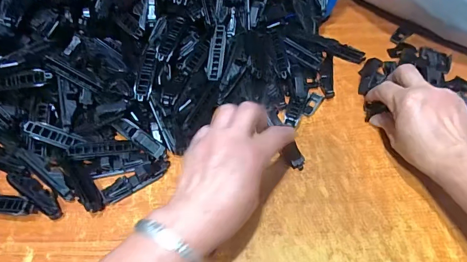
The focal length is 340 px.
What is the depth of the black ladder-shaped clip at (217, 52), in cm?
43.8
